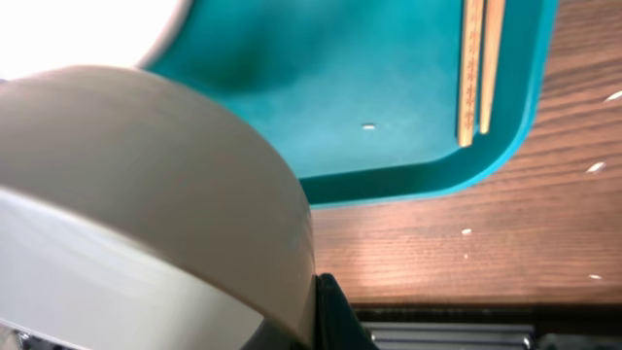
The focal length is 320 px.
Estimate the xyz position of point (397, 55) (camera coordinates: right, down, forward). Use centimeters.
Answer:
(4.1, -5.8, 15.3)

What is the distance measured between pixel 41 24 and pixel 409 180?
21.1 cm

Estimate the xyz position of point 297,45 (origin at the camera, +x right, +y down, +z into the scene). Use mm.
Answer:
(-7, -64, 156)

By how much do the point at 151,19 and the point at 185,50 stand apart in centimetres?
2.0

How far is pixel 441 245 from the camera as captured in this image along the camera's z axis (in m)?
0.231

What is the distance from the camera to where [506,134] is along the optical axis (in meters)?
0.157

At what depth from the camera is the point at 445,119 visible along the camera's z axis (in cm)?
17.0

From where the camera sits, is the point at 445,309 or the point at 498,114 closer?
the point at 498,114

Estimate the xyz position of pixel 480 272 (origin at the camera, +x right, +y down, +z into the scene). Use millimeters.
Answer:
(131, 75, 243)

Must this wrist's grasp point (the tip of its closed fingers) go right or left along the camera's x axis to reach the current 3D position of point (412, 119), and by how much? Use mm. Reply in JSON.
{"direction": "right", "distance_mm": 56}

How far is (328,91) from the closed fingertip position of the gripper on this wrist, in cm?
10.8

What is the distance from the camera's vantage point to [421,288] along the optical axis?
265mm

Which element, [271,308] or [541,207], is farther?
[541,207]

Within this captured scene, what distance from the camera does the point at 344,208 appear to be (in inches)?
8.72

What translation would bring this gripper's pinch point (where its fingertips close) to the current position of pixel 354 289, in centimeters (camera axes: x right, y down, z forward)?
(3.8, 6.6, 18.2)

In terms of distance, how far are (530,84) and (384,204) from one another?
0.108 meters

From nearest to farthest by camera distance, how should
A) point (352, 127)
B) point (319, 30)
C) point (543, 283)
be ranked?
point (319, 30)
point (352, 127)
point (543, 283)

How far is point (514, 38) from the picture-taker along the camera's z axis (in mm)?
135

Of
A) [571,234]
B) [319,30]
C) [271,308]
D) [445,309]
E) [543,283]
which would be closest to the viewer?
[271,308]

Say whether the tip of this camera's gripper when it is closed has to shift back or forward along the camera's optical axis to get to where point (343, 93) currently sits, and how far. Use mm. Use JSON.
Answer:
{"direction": "forward", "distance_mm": 73}

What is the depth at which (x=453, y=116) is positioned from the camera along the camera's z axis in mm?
168

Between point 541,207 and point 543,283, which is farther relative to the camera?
point 543,283

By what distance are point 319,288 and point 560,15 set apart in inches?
6.14

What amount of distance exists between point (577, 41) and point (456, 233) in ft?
0.431

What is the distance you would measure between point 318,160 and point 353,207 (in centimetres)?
4.7

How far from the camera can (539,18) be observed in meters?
0.124

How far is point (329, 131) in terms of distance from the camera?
0.183m
